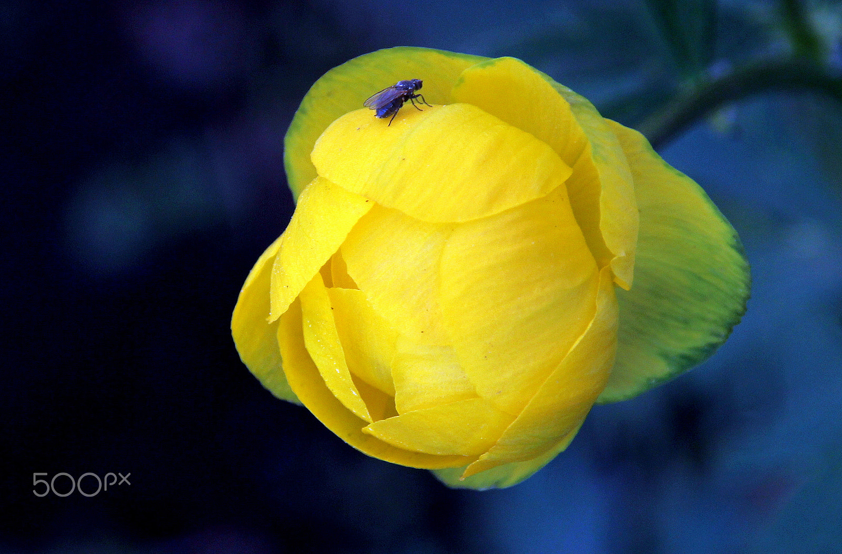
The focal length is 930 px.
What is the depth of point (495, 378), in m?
0.067
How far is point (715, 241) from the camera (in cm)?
7.4
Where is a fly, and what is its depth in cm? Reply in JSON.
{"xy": [395, 98], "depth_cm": 7.0}
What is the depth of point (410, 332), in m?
0.070
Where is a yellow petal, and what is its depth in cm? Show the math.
Position in the image: (675, 278)
Edge pixels: (665, 379), (678, 171)
Span in the image = sqrt((678 - 665)^2 + (379 - 171)^2) = 208 px
Actual span ≈ 1.7 cm
Depth = focal length * actual span / span in the image = 930 * 1.7 / 208 = 7.6 cm
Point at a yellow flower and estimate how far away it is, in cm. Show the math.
Position in the image: (480, 266)
Edge pixels: (252, 270), (745, 266)
Span in the image = sqrt((745 - 252)^2 + (270 - 266)^2) = 493 px
Actual span ≈ 3.7 cm
Depth = focal length * actual span / span in the image = 930 * 3.7 / 493 = 7.0 cm
